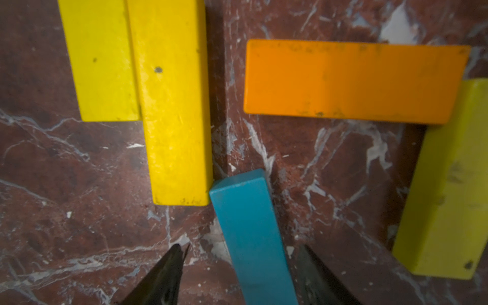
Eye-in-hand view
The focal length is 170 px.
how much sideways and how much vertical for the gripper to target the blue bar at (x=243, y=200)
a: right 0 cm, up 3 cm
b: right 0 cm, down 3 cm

a

